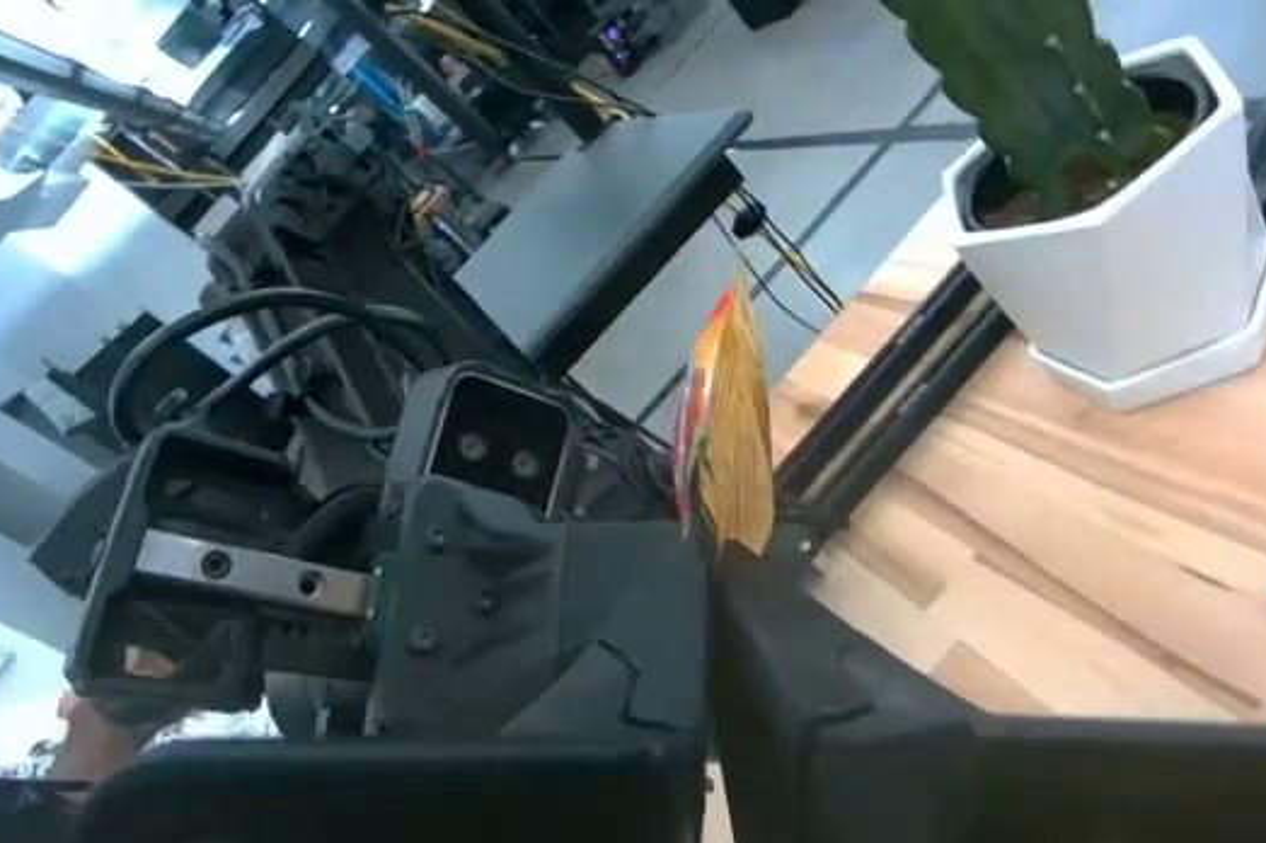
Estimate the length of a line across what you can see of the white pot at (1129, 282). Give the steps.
True size ≈ 14.0 cm
Opposite edges: (1045, 362), (1245, 154)
Apparent size = sqrt((1245 - 1045)^2 + (362 - 154)^2) = 289 px
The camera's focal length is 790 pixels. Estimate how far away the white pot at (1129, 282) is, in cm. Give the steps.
Distance = focal length * true size / apparent size = 790 * 14.0 / 289 = 38.3 cm
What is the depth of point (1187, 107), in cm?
36.3
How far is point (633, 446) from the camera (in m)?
0.484
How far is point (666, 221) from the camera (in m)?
0.810
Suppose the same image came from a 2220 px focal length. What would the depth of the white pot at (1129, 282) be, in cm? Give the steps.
Distance = focal length * true size / apparent size = 2220 * 14.0 / 289 = 107.5 cm
